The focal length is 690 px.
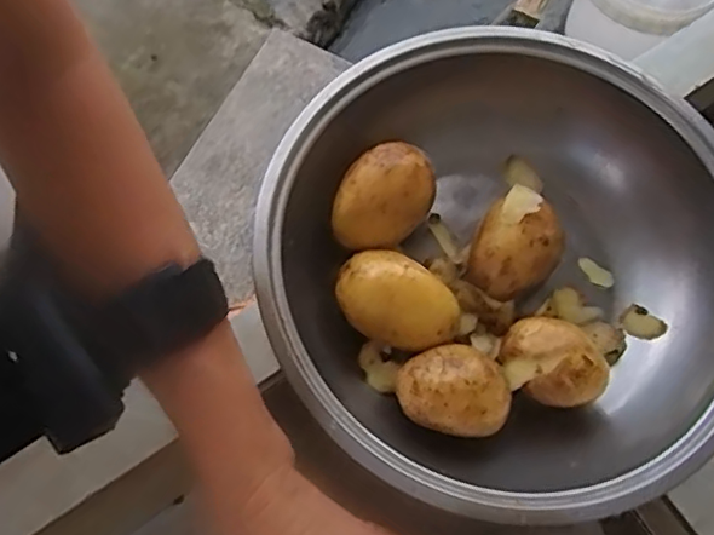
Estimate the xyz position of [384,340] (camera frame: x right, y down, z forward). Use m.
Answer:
(0.015, 0.042, 0.393)

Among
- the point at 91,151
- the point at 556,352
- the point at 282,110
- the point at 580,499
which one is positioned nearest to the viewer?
the point at 91,151

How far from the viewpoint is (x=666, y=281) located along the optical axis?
419 millimetres

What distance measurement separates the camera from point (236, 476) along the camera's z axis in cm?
30.7

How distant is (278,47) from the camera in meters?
1.41

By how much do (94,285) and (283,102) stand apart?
3.641ft

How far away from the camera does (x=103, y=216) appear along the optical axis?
31.0 centimetres

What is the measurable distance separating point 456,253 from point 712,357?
15.8 cm

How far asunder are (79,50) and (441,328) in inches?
9.07

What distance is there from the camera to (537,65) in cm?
42.8

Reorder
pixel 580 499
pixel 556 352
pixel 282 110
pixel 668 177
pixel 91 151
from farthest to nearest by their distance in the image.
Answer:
pixel 282 110 → pixel 668 177 → pixel 556 352 → pixel 580 499 → pixel 91 151

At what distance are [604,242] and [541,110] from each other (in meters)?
0.09

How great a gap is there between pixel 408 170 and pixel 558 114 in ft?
0.37

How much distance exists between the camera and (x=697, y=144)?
40.1cm

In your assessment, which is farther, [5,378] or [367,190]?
[367,190]

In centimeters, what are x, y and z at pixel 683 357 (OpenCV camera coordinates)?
(19.1, 5.3, 40.4)

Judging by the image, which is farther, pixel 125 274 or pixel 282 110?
pixel 282 110

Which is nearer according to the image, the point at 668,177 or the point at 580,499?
the point at 580,499

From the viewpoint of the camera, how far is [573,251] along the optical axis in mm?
445

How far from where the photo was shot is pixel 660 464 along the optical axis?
0.34 metres

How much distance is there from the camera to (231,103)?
1.34 metres

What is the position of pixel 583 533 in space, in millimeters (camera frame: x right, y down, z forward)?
(126, 148, 384)

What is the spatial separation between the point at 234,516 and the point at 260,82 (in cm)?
118.3
